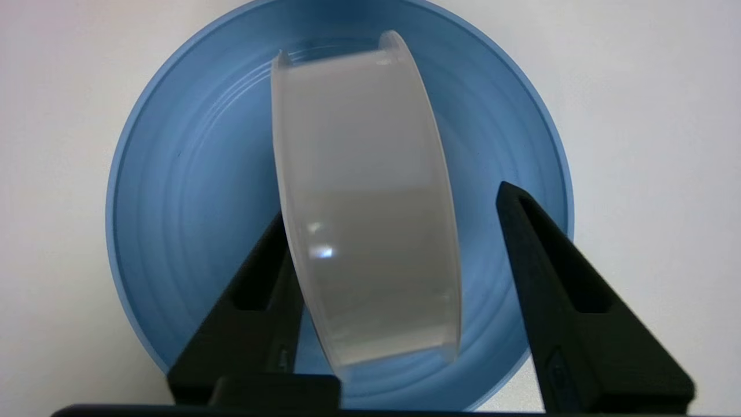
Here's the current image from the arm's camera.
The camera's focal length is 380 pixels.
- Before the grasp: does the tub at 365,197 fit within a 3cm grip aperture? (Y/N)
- N
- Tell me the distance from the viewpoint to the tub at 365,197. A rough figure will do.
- 9cm
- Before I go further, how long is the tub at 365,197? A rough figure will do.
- 9cm
